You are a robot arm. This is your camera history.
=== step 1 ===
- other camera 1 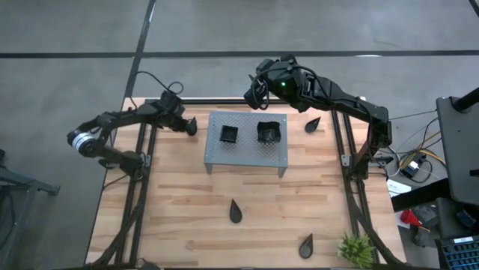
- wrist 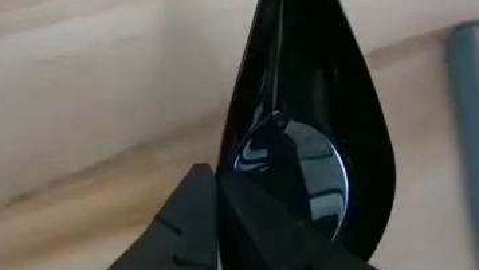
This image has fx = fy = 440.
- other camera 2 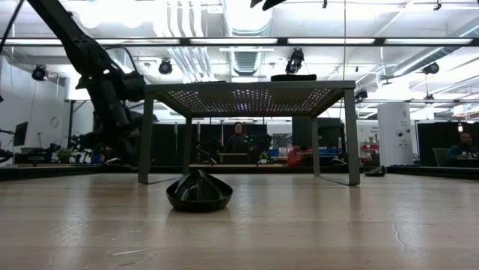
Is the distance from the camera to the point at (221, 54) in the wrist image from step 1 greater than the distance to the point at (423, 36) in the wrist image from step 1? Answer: no
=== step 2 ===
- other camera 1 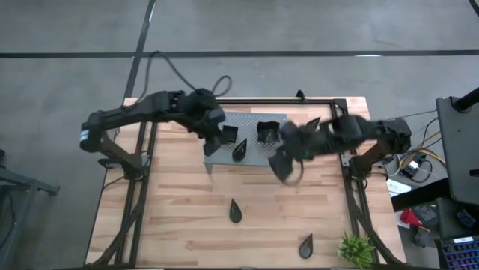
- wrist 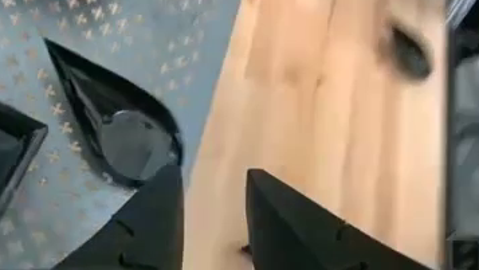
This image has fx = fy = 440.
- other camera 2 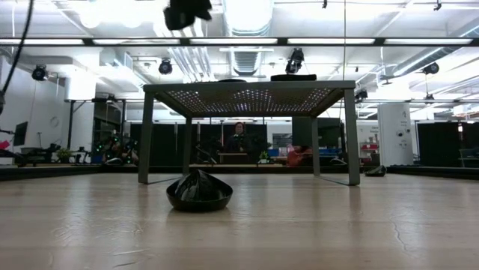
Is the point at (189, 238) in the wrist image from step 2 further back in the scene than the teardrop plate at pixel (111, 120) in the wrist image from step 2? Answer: yes
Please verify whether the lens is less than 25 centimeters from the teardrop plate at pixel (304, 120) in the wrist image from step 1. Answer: yes
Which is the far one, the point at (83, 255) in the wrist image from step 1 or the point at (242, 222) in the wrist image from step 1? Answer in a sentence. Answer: The point at (83, 255) in the wrist image from step 1 is further.
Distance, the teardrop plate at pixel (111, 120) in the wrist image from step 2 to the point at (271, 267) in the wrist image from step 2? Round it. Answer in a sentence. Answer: They're about 16 centimeters apart.
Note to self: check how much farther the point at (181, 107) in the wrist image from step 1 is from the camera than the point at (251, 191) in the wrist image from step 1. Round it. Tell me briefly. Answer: Something like 4 centimeters.
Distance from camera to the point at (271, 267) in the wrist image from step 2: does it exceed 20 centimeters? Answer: no
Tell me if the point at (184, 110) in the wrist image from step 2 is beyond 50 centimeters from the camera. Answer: no
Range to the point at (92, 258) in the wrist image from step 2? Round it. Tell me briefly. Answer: Depth: 6 centimeters.
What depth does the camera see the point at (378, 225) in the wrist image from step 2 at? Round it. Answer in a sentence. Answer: I'd estimate 50 centimeters.
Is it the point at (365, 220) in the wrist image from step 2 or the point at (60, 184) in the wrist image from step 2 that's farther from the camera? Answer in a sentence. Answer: The point at (365, 220) in the wrist image from step 2, it's more distant.
